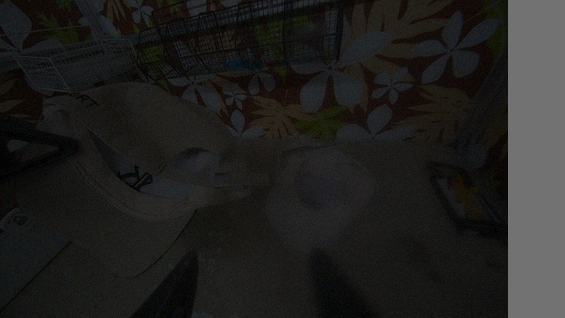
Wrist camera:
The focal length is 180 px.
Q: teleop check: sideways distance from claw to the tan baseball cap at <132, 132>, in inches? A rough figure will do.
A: left: 5 inches
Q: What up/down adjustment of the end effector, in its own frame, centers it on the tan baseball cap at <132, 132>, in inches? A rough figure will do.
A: up: 1 inch
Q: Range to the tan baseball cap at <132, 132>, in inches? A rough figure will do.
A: 8 inches
